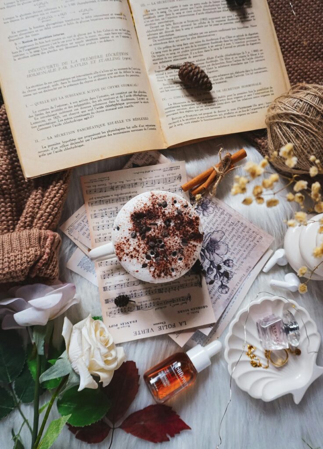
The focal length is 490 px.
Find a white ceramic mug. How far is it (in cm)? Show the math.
Position in the image: (154, 237)
Endpoints: (91, 258), (200, 222)
Size in pixels = sqrt((200 - 91)^2 + (258 - 222)^2) = 115 px
True size: about 11.9 cm
Depth = focal length * true size / size in pixels = 490 * 11.9 / 115 = 50.7 cm
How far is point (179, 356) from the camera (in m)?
0.532
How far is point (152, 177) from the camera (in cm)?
55.3
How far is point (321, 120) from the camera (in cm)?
49.6
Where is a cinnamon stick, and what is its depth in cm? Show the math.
Position in the image: (212, 171)
Endpoints: (183, 189), (245, 151)
Size in pixels = sqrt((245 - 183)^2 + (189 - 151)^2) = 73 px
True size: about 8.1 cm
Depth = focal length * true size / size in pixels = 490 * 8.1 / 73 = 54.4 cm
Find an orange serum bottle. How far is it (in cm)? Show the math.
Position in the image: (178, 371)
Endpoints: (150, 391), (220, 343)
Size in pixels = sqrt((220 - 150)^2 + (391 - 343)^2) = 85 px
True size: about 9.1 cm
Depth = focal length * true size / size in pixels = 490 * 9.1 / 85 = 52.5 cm
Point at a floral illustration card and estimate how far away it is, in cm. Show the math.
Position in the image: (226, 254)
Endpoints: (209, 333), (235, 211)
Size in pixels = sqrt((235 - 209)^2 + (333 - 211)^2) = 125 px
True size: about 13.9 cm
Depth = focal length * true size / size in pixels = 490 * 13.9 / 125 = 54.5 cm
